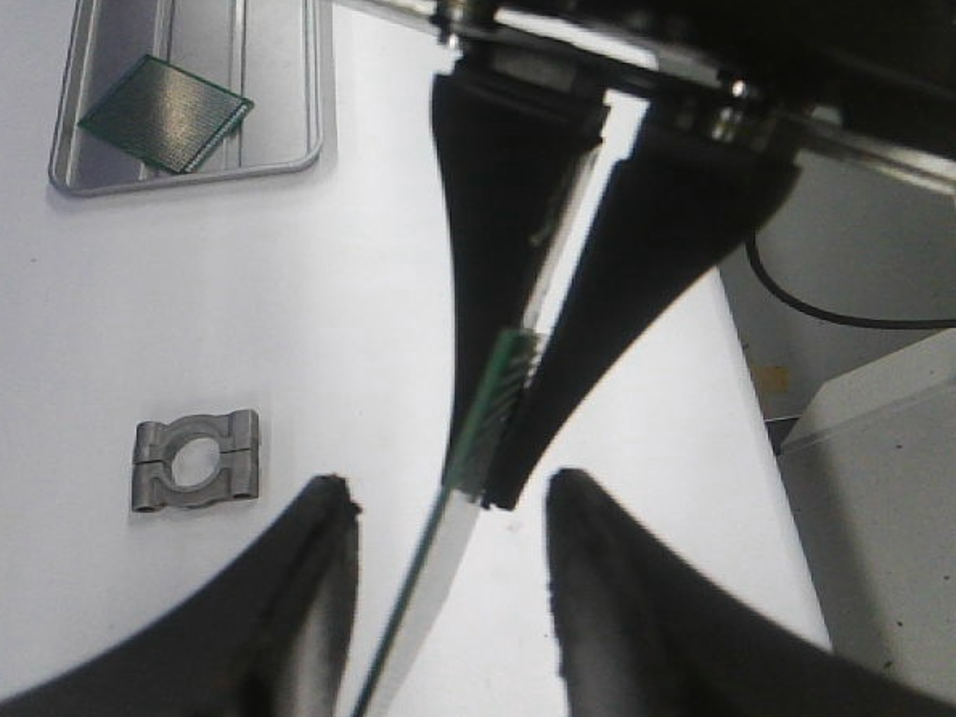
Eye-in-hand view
Q1. The clamp block located at [198, 463] and the board located at [492, 402], which one is more close to the robot fingers?
A1. the board

